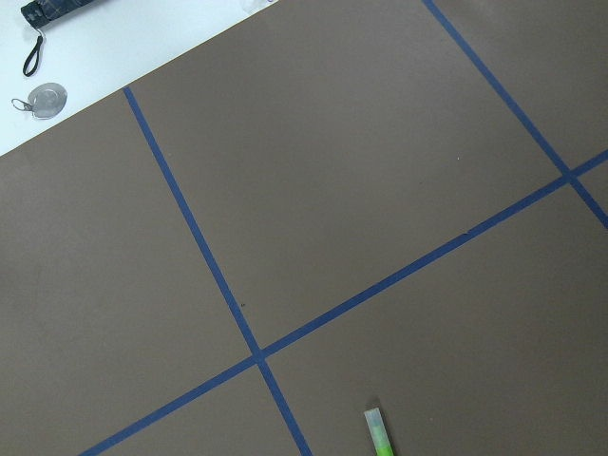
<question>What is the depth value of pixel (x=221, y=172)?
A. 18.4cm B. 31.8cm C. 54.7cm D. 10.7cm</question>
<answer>C.</answer>
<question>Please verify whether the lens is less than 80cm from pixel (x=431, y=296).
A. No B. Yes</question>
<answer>B.</answer>
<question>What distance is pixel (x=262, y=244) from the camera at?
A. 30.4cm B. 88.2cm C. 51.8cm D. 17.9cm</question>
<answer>C.</answer>
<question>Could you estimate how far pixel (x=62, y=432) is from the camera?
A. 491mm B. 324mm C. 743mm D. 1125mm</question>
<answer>A.</answer>
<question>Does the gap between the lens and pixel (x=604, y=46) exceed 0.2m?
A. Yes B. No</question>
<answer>A.</answer>
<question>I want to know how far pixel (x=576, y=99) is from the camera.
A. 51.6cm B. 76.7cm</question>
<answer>A.</answer>
